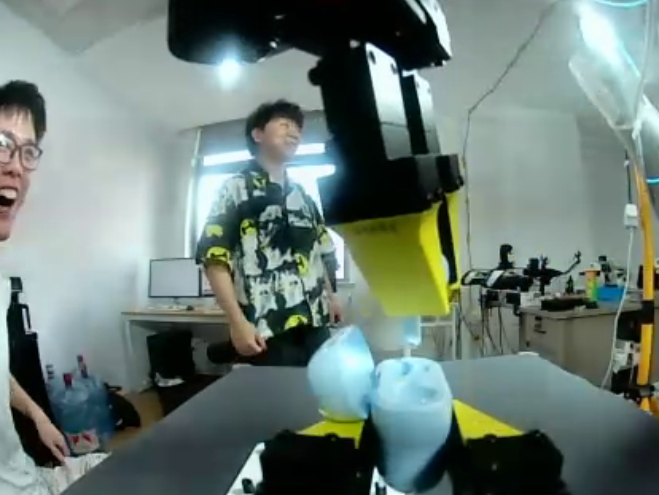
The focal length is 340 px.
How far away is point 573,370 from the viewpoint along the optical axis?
1.153 metres

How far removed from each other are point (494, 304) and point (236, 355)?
5.459ft

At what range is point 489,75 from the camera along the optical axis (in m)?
2.310

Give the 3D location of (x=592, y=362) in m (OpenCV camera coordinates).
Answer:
(1.200, 0.527, 1.131)

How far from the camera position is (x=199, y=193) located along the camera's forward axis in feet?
10.487

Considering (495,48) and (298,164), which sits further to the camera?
(298,164)

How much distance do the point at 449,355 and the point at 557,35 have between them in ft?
8.580

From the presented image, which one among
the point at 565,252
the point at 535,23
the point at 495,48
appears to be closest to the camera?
the point at 535,23

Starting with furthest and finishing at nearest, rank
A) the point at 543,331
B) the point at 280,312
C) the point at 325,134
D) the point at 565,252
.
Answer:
the point at 325,134 > the point at 565,252 > the point at 543,331 > the point at 280,312

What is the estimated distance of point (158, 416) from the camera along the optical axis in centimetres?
196.0

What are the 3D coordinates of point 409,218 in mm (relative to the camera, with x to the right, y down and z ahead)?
(18, -6, 73)

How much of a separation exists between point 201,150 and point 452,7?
8.643ft

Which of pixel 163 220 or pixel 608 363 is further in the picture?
pixel 163 220

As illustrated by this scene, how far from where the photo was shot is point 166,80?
92.16 inches

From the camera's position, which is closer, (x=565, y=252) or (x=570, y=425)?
(x=570, y=425)

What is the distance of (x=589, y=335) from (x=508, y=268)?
2.471 feet

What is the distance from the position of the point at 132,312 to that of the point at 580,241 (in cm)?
382.3

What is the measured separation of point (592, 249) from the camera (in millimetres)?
2329

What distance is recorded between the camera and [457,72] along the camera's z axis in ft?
7.680

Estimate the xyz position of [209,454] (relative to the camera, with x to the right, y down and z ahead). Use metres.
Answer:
(-0.154, 0.228, 0.317)

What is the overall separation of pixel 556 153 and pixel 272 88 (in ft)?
8.625

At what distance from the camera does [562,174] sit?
2479 mm

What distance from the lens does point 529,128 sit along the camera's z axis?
2.594 metres
